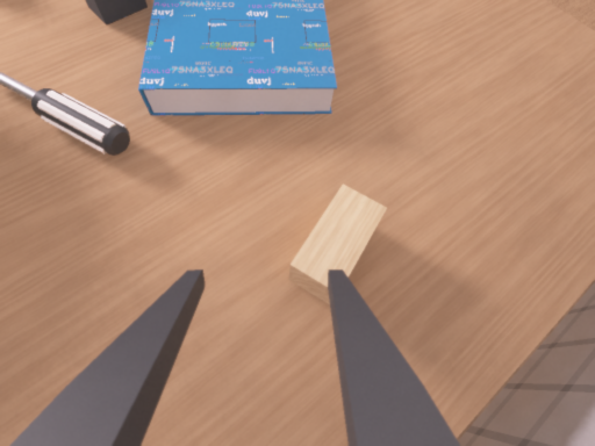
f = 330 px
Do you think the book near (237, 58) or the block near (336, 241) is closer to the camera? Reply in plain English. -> In this photo, of the book near (237, 58) and the block near (336, 241), the one closer to the camera is the block.
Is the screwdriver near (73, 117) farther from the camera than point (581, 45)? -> no
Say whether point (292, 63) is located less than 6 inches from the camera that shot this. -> no
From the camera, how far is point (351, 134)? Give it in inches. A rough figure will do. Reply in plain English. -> In this image, the depth of point (351, 134) is roughly 10 inches.
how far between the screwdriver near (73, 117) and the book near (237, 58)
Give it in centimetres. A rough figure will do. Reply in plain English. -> In the real scene, the screwdriver near (73, 117) and the book near (237, 58) are separated by 12 centimetres, point to point.
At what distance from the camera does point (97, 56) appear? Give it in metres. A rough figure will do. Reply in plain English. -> Point (97, 56) is at a depth of 0.27 metres.
